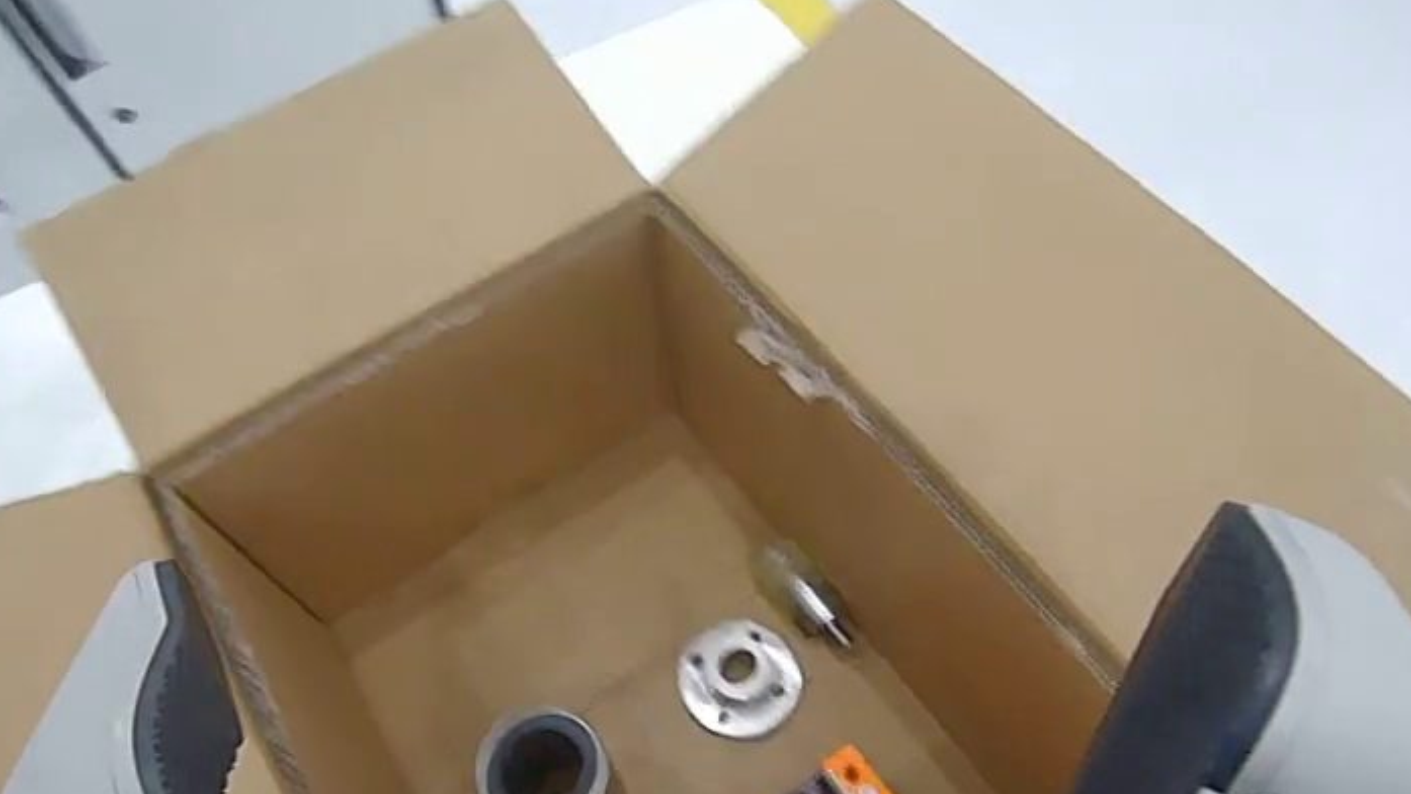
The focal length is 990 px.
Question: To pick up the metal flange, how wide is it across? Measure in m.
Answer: about 0.056 meters

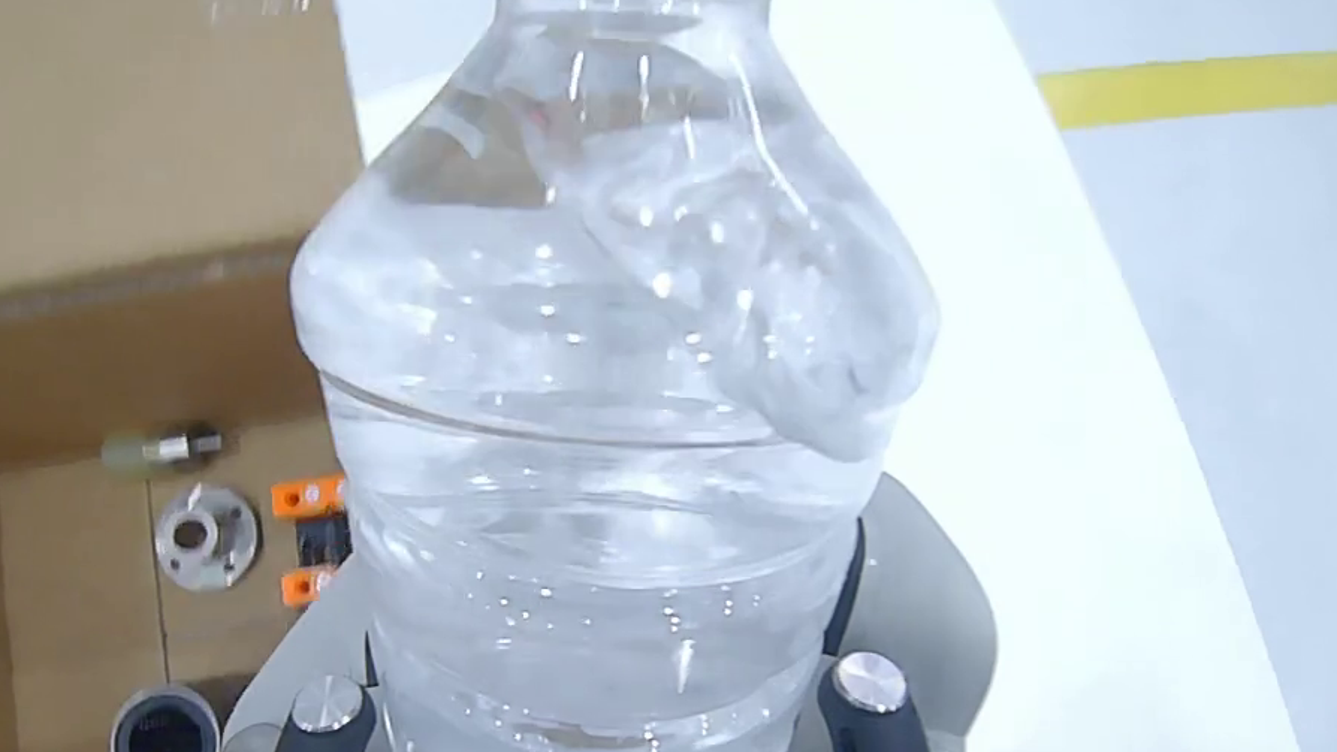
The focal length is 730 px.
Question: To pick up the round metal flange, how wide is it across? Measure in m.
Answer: about 0.055 meters

